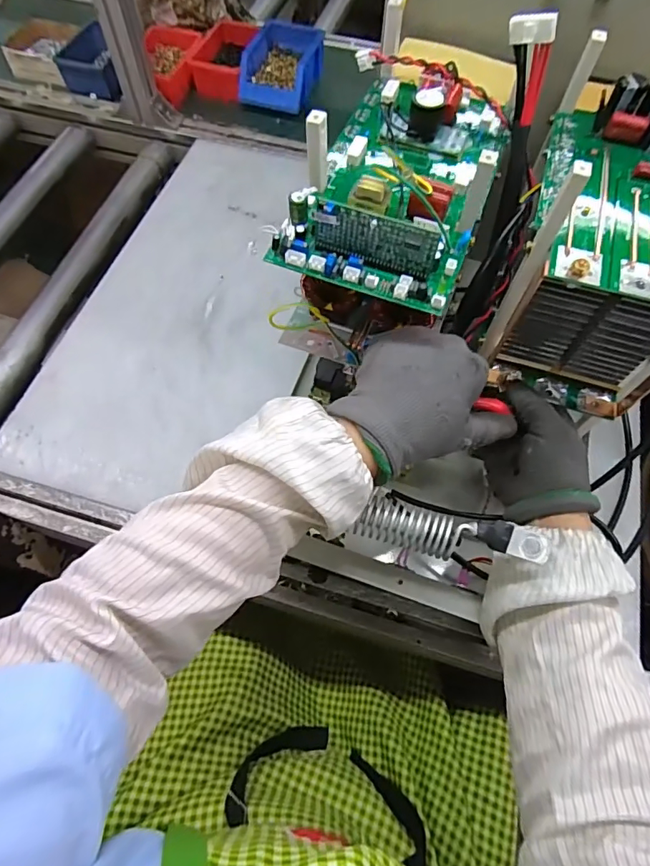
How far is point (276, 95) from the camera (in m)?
0.769
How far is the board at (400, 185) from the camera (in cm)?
33.9
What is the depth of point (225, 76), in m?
0.797
